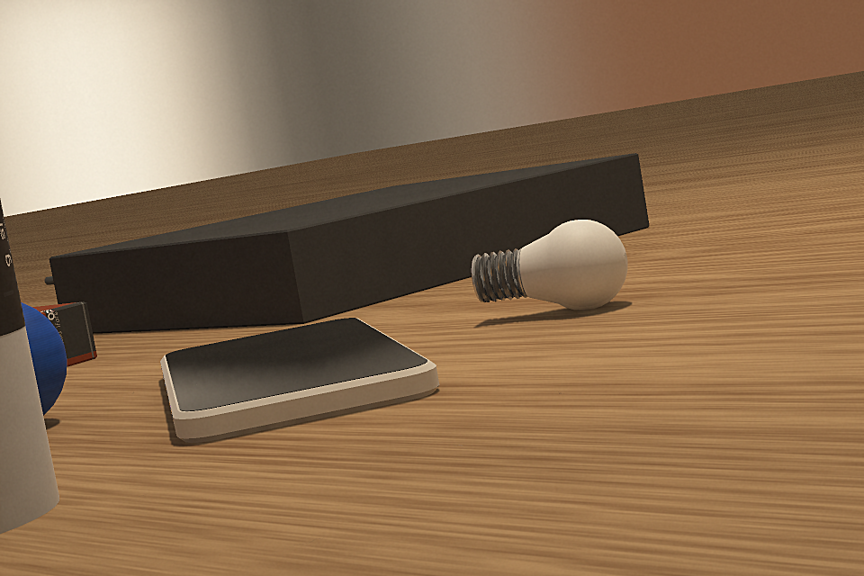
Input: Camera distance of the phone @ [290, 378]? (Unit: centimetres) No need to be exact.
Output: about 42 cm
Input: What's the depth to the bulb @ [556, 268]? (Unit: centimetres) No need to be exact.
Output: about 50 cm
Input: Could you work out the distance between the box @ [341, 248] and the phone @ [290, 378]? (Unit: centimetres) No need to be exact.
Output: about 21 cm
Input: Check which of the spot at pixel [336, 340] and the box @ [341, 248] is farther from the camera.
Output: the box @ [341, 248]
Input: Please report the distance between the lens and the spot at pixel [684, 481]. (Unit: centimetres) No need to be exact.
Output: about 27 cm
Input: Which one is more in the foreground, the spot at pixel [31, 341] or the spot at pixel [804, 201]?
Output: the spot at pixel [31, 341]
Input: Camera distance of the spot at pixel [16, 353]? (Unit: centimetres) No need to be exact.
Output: about 33 cm
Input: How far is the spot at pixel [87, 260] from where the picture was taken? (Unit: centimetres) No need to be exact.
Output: about 71 cm
